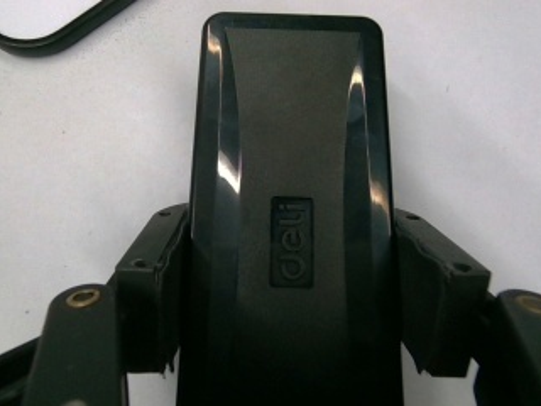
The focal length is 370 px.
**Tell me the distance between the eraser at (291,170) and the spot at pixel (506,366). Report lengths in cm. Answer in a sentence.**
The eraser at (291,170) and the spot at pixel (506,366) are 4.9 centimetres apart.

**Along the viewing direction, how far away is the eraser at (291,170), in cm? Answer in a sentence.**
In this image, the depth of the eraser at (291,170) is roughly 7.9 centimetres.

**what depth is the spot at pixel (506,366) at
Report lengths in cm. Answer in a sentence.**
From the viewpoint of this photo, the spot at pixel (506,366) is 5.8 centimetres away.

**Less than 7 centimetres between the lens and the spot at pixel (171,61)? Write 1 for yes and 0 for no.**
0

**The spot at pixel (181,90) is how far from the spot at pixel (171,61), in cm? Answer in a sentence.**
The distance from the spot at pixel (171,61) to the spot at pixel (181,90) is 1.2 centimetres.

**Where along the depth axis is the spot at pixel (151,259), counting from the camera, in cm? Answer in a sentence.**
The distance between the camera and the spot at pixel (151,259) comes out to 6.4 centimetres.

